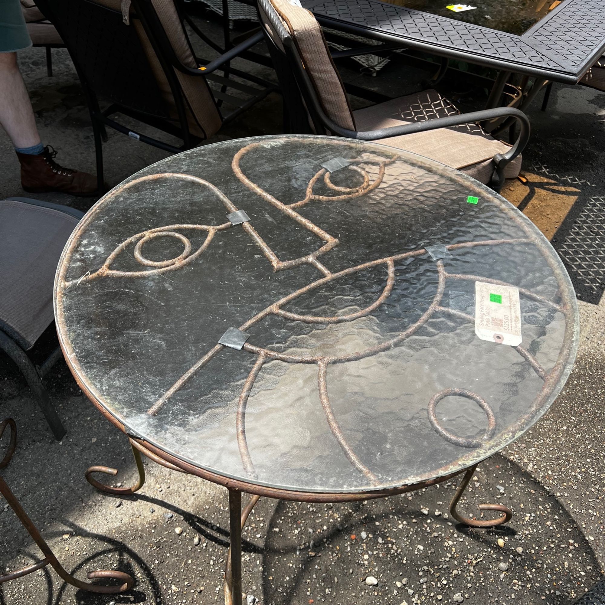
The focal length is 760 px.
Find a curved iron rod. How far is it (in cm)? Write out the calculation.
Location: (335, 425)
Edges: (317, 363), (373, 484)
Size in the image = √((373 - 317)² + (484 - 363)²) = 133 px
Real size ≈ 19.0 cm
Depth = focal length × real size / size in the image = 760 × 19.0 / 133 = 108.6 cm
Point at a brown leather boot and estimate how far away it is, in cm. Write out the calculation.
Location: (53, 175)
Edges: (19, 162), (96, 188)
Size in the image = √((96 - 19)² + (188 - 162)²) = 81 px
Real size ≈ 24.5 cm
Depth = focal length × real size / size in the image = 760 × 24.5 / 81 = 229.9 cm
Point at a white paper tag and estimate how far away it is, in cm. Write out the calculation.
Location: (497, 313)
Edges: (484, 281), (507, 344)
Size in the image = √((507 - 484)² + (344 - 281)²) = 67 px
Real size ≈ 10.9 cm
Depth = focal length × real size / size in the image = 760 × 10.9 / 67 = 123.6 cm
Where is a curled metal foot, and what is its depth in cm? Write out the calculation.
Location: (481, 507)
Edges: (456, 490), (501, 524)
Size in the image = √((501 - 456)² + (524 - 490)²) = 56 px
Real size ≈ 11.2 cm
Depth = focal length × real size / size in the image = 760 × 11.2 / 56 = 152.0 cm
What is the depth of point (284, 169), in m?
1.522
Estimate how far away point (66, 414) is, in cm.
171.5
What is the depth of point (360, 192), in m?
1.475
